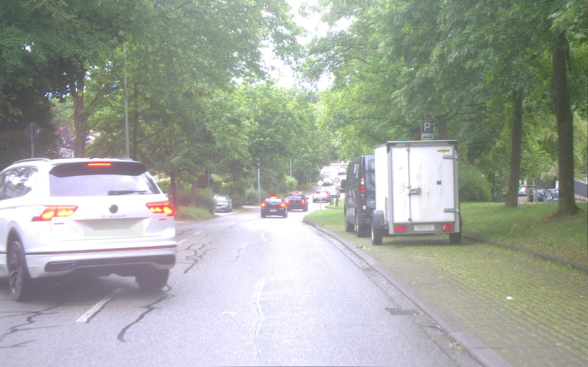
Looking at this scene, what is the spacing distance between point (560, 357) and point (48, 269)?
5.70 metres

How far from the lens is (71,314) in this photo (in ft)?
35.6

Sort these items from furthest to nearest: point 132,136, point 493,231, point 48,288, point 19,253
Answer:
1. point 132,136
2. point 493,231
3. point 19,253
4. point 48,288

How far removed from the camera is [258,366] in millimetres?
7939

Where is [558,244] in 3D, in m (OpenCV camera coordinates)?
(4.52, 1.10, 17.80)

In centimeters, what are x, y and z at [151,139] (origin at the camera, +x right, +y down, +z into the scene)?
(-747, -212, 5582)

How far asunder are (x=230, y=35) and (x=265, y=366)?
74.7 feet

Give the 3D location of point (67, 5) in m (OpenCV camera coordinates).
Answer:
(-5.52, -4.27, 25.82)

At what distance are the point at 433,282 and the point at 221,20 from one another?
19.2 metres

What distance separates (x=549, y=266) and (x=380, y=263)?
9.21 ft

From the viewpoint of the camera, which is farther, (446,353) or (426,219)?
(426,219)

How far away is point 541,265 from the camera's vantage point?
50.5 feet

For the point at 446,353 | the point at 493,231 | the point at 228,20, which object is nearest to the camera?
the point at 446,353

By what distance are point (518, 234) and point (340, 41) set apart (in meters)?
24.7

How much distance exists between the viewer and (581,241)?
56.7 ft

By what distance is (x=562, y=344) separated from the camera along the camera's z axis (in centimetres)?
886

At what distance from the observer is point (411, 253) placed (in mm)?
18645

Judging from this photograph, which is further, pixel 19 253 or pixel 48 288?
pixel 19 253

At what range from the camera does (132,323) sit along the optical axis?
33.1ft

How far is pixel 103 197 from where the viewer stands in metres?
11.5

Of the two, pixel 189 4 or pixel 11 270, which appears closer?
pixel 11 270

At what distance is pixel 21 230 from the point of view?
11448mm

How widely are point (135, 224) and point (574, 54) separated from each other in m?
13.0
